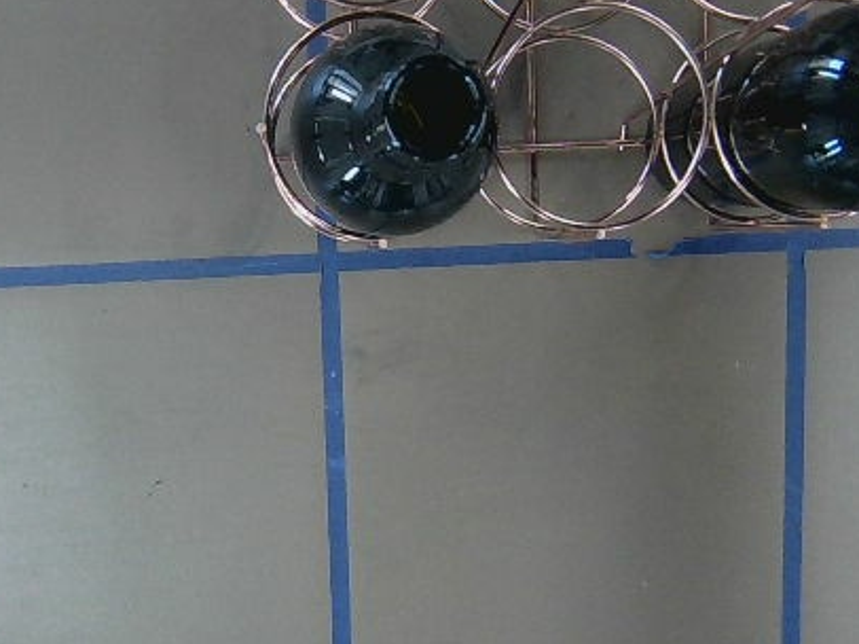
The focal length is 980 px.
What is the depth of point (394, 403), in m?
0.503
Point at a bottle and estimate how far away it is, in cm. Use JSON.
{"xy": [392, 115], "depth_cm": 23.7}
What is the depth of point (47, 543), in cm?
51.1
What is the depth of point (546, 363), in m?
0.501
